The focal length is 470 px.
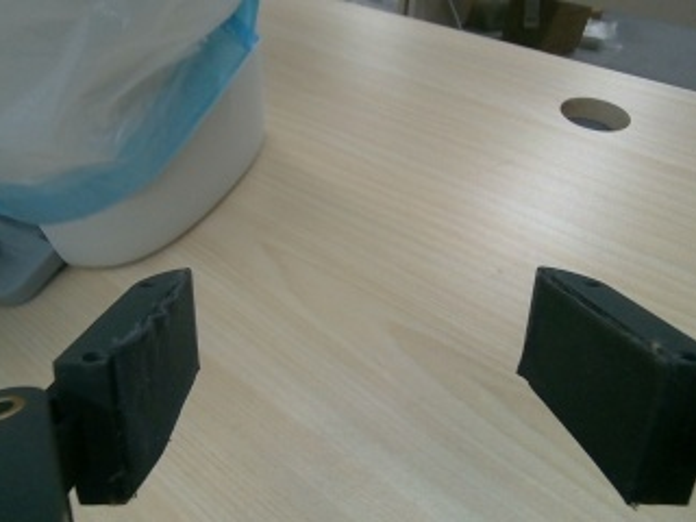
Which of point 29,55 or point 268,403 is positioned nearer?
point 29,55

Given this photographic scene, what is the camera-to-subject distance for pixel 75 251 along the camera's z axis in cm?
23.8

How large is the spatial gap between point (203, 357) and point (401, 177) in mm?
171

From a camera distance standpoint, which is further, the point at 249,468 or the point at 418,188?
the point at 418,188

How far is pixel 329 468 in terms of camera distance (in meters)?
0.187

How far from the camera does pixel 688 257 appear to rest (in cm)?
27.3

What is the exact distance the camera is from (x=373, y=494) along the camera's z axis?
0.181 m

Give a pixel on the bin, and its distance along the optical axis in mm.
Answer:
(172, 164), 232 mm

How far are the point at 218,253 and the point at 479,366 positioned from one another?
14.8cm

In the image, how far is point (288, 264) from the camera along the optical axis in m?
0.258

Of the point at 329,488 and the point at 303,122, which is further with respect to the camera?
the point at 303,122

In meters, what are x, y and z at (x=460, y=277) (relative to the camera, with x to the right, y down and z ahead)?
(0.059, 0.009, 0.256)

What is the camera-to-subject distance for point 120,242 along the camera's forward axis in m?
0.239

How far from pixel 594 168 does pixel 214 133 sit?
24.7 cm

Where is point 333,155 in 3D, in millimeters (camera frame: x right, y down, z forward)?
(-10, -73, 325)

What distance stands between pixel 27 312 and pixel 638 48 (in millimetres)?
2035

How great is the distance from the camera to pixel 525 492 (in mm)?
185

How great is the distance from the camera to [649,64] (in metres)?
1.621
